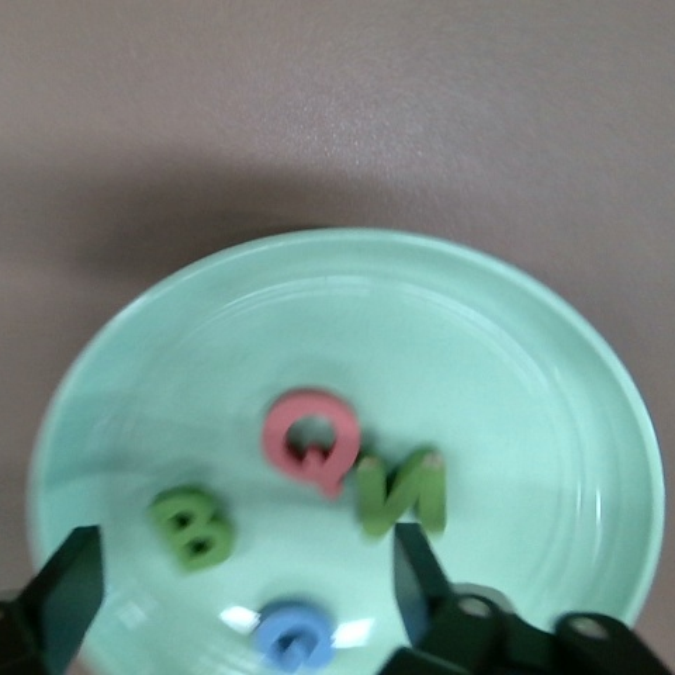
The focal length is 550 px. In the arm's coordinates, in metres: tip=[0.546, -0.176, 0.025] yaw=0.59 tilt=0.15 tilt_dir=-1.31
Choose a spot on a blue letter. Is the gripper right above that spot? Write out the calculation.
Blue letter: pixel (294, 634)
Spot straight below the gripper: (256, 486)
Error right in the image ≈ 0.013 m
Error up in the image ≈ -0.059 m
Image right, in the arm's axes = (cos(yaw), sin(yaw)) = (cos(0.59), sin(0.59)) = (0.831, 0.556)
Image up, in the arm's axes = (-sin(yaw), cos(yaw)) = (-0.556, 0.831)
Move = error right × image right + error up × image up = 0.013 × (0.831, 0.556) + (-0.059) × (-0.556, 0.831) = (0.044, -0.042) m
Goal = tip + move = (0.546, -0.176) + (0.044, -0.042) = (0.590, -0.218) m
Distance to move = √(0.044² + (-0.042)²) = 0.061 m
Lined up (within 0.02 m)? 0.061 ≥ 0.02, so no
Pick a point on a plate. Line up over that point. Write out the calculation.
Plate: pixel (561, 423)
Spot straight below the gripper: (256, 486)
Error right in the image ≈ 0.102 m
Error up in the image ≈ 0.025 m
Image right, in the arm's axes = (cos(yaw), sin(yaw)) = (cos(0.59), sin(0.59)) = (0.831, 0.556)
Image up, in the arm's axes = (-sin(yaw), cos(yaw)) = (-0.556, 0.831)
Move = error right × image right + error up × image up = 0.102 × (0.831, 0.556) + 0.025 × (-0.556, 0.831) = (0.071, 0.077) m
Goal = tip + move = (0.546, -0.176) + (0.071, 0.077) = (0.617, -0.099) m
Distance to move = √(0.071² + 0.077²) = 0.105 m
Lined up before moving (within 0.02 m)? 0.105 ≥ 0.02, so no
